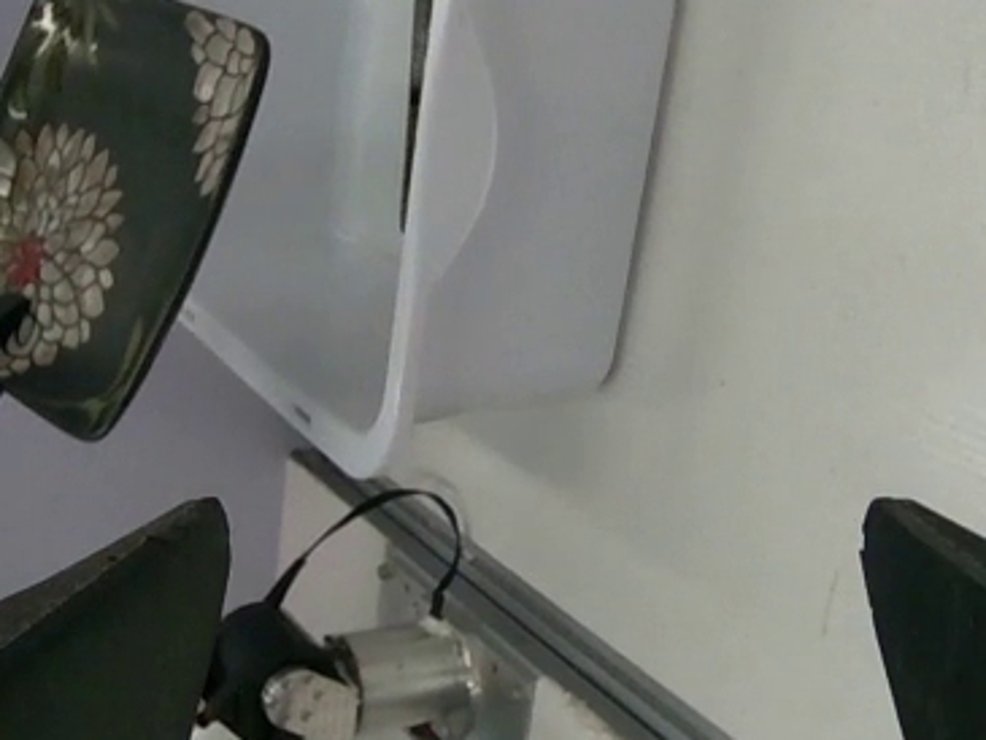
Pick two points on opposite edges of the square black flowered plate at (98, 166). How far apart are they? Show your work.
Real size ≈ 19.0 cm
Opposite edges: (8, 386), (171, 1)
Size in pixels = √((171 − 8)² + (386 − 1)²) = 418 px
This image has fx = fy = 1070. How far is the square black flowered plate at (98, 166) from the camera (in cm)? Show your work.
Distance = focal length × real size / size in pixels = 1070 × 19.0 / 418 = 48.6 cm
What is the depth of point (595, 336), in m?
0.539
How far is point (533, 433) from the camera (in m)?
0.632
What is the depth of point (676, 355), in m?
0.528
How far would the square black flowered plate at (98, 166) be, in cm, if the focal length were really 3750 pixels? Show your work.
Distance = focal length × real size / size in pixels = 3750 × 19.0 / 418 = 170.5 cm
